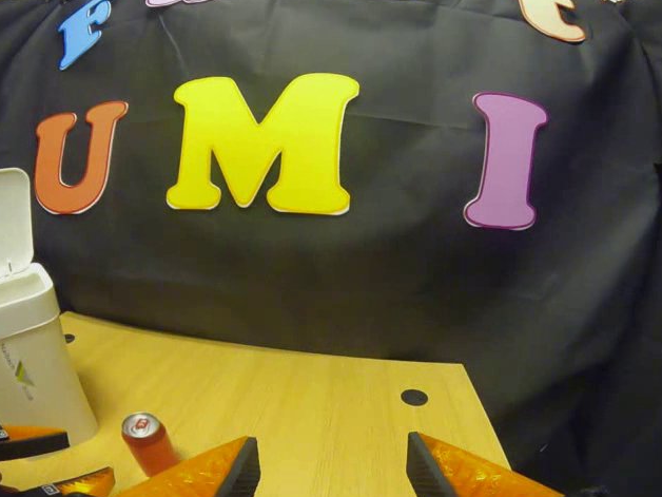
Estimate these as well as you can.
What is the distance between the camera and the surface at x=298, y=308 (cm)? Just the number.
64.2
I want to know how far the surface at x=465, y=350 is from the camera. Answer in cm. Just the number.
63.4
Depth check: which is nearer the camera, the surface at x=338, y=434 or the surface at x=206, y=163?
surface at x=338, y=434
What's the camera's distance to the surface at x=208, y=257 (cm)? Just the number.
62.5
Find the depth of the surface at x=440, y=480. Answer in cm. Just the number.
8.5
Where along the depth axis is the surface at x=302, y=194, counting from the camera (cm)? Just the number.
57.0
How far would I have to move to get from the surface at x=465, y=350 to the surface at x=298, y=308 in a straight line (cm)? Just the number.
36.1
